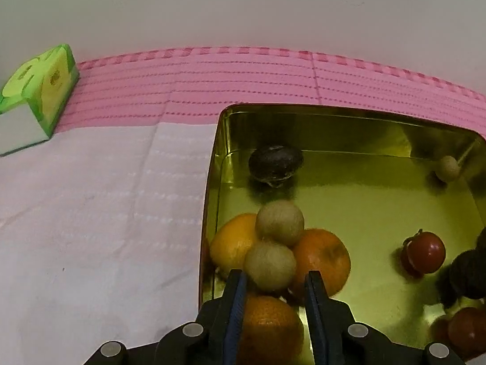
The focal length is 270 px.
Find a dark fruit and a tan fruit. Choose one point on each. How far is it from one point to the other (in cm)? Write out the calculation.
Dark fruit: at (424, 249), depth ≈ 16.0 cm
Tan fruit: at (280, 221), depth ≈ 13.5 cm
Difference across the image ≈ 9.8 cm
Depth difference = 16.0 - 13.5 = 2.5 cm
Distance = sqrt(difference across the image^2 + depth difference^2) = sqrt(9.8^2 + 2.5^2) = 10.1 cm
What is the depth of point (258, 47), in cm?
31.8
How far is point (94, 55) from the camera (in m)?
0.303
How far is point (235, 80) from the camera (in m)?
0.277
